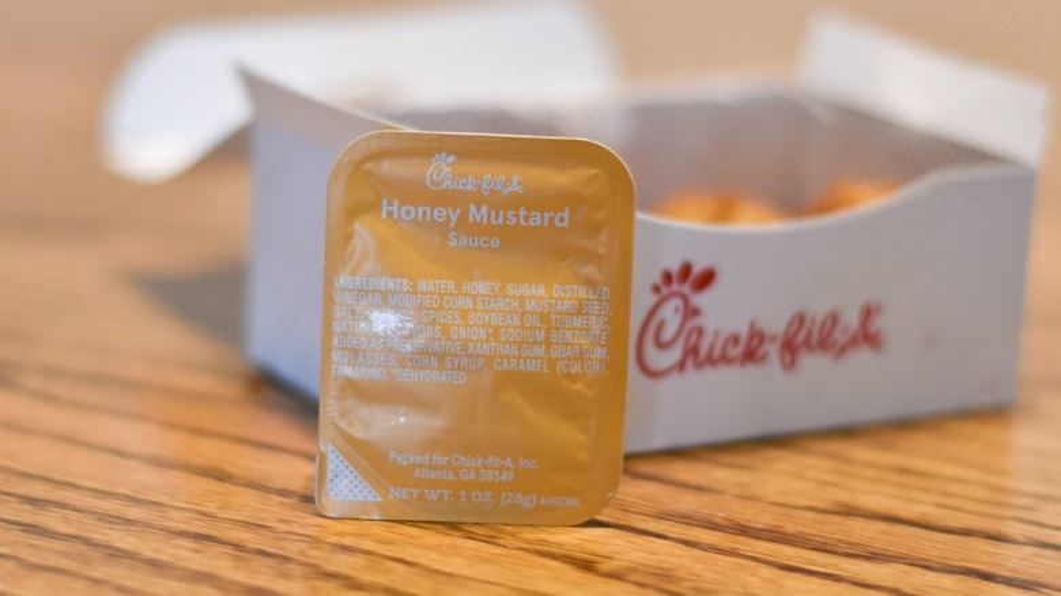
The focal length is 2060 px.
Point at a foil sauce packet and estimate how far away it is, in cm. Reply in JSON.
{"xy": [475, 329], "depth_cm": 37.0}
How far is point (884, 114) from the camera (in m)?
0.483
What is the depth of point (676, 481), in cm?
39.7
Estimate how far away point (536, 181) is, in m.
0.369
